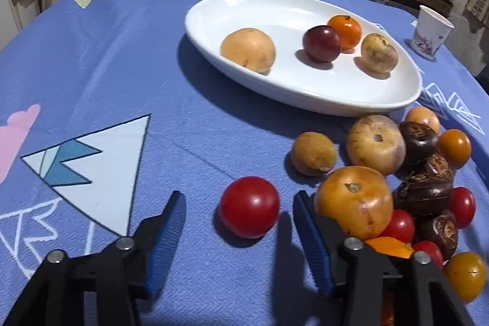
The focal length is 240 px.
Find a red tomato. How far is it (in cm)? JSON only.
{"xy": [249, 206], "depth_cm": 10.9}
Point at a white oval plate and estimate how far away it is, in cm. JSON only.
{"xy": [281, 5], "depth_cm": 30.5}
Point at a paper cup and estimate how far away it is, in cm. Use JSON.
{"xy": [430, 37], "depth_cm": 29.6}
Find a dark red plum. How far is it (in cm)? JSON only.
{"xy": [321, 43], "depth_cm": 20.6}
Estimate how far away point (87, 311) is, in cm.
8.2
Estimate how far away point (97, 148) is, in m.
0.148
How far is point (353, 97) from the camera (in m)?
0.198
